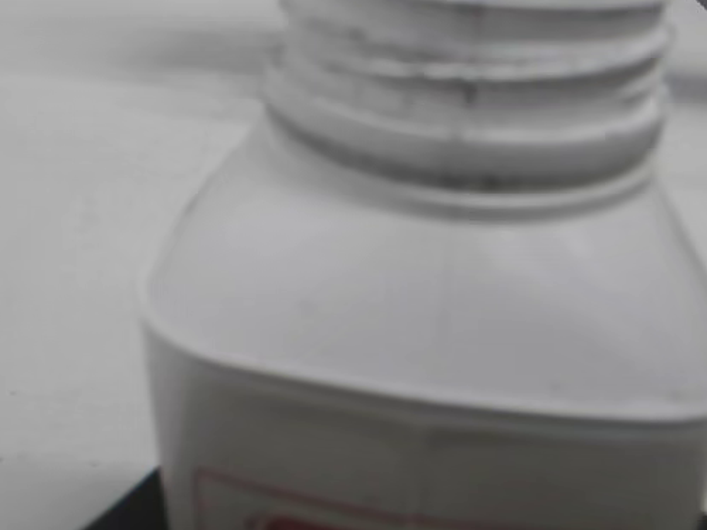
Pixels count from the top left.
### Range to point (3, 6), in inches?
Close to 17.5 in.

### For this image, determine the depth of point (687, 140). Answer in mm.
I'd estimate 325 mm.

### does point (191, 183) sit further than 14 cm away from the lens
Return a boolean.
True

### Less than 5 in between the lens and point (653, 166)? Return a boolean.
False

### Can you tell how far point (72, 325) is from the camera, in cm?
That's 20.2 cm.

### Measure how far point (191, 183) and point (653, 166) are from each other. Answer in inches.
My estimate is 7.8 in.

